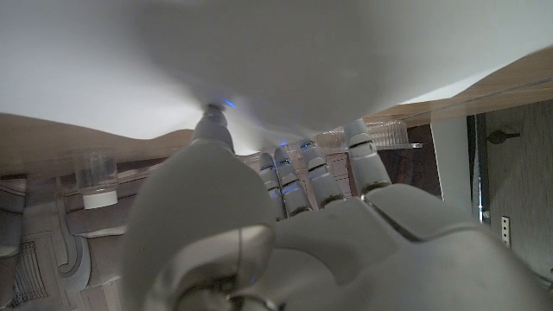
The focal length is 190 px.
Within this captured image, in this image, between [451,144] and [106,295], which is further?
[451,144]

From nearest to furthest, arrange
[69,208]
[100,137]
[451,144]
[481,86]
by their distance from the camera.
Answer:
1. [481,86]
2. [100,137]
3. [69,208]
4. [451,144]

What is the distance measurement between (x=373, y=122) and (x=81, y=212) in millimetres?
938

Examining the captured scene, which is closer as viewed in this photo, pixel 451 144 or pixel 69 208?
pixel 69 208

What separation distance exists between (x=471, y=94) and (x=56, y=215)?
1086 mm

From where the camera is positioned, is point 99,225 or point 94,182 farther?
point 99,225

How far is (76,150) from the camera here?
272mm

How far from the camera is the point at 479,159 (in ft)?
4.95

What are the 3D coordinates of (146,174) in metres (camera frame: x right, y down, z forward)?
(-0.463, 0.045, 0.701)

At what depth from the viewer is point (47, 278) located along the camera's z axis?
66.9 cm

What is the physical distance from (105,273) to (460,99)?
1.06m

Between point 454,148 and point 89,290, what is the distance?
2369 millimetres

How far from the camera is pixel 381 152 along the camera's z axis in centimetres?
77.1

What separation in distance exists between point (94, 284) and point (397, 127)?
41.11 inches

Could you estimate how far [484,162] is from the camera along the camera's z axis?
1480 millimetres

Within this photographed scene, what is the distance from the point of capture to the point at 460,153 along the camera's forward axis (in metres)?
1.57

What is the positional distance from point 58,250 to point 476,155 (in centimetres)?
252.3

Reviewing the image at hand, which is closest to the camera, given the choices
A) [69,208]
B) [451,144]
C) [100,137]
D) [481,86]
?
[481,86]

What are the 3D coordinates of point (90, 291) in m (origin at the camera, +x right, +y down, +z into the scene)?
(-0.662, 0.432, 0.695)

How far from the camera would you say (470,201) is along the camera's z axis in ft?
5.19

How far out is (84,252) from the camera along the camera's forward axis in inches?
26.79

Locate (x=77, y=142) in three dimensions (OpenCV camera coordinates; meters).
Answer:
(-0.245, -0.021, 0.240)

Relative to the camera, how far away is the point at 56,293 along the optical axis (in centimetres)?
67.7
